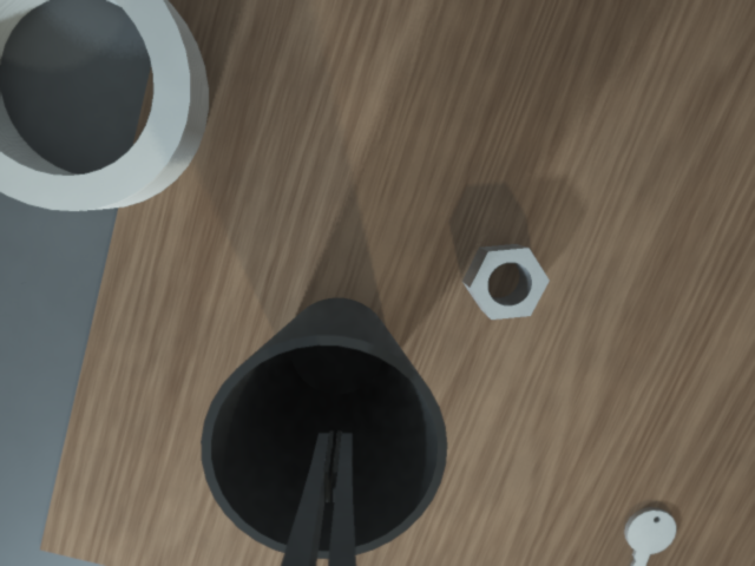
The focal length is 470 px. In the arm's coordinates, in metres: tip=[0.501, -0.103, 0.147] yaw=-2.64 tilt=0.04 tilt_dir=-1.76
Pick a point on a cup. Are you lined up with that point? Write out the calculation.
Cup: pixel (312, 401)
Where the gripper would land: (343, 351)
Error right in the image ≈ -0.015 m
Error up in the image ≈ -0.020 m
Image right, in the arm's axes = (cos(yaw), sin(yaw)) = (cos(-2.64), sin(-2.64)) = (-0.877, -0.481)
Image up, in the arm's axes = (-sin(yaw), cos(yaw)) = (0.481, -0.877)
Move = error right × image right + error up × image up = -0.015 × (-0.877, -0.481) + (-0.020) × (0.481, -0.877) = (0.004, 0.025) m
Goal = tip + move = (0.501, -0.103) + (0.004, 0.025) = (0.505, -0.078) m
Length of the move = √(0.004² + 0.025²) = 0.025 m
Lined up (within 0.02 m)? 0.025 ≥ 0.02, so no
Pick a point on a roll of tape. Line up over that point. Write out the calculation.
Roll of tape: pixel (155, 146)
Where the gripper would land: (343, 351)
Error right in the image ≈ -0.074 m
Error up in the image ≈ 0.095 m
Image right, in the arm's axes = (cos(yaw), sin(yaw)) = (cos(-2.64), sin(-2.64)) = (-0.877, -0.481)
Image up, in the arm's axes = (-sin(yaw), cos(yaw)) = (0.481, -0.877)
Move = error right × image right + error up × image up = -0.074 × (-0.877, -0.481) + 0.095 × (0.481, -0.877) = (0.111, -0.048) m
Goal = tip + move = (0.501, -0.103) + (0.111, -0.048) = (0.612, -0.151) m
Length of the move = √(0.111² + (-0.048)²) = 0.121 m
Already lined up (within 0.02 m)? 0.121 ≥ 0.02, so no
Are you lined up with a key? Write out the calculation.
Key: pixel (649, 533)
Where the gripper would land: (343, 351)
Error right in the image ≈ 0.169 m
Error up in the image ≈ -0.110 m
Image right, in the arm's axes = (cos(yaw), sin(yaw)) = (cos(-2.64), sin(-2.64)) = (-0.877, -0.481)
Image up, in the arm's axes = (-sin(yaw), cos(yaw)) = (0.481, -0.877)
Move = error right × image right + error up × image up = 0.169 × (-0.877, -0.481) + (-0.110) × (0.481, -0.877) = (-0.201, 0.015) m
Goal = tip + move = (0.501, -0.103) + (-0.201, 0.015) = (0.300, -0.088) m
Length of the move = √((-0.201)² + 0.015²) = 0.202 m
Lined up (within 0.02 m)? 0.202 ≥ 0.02, so no
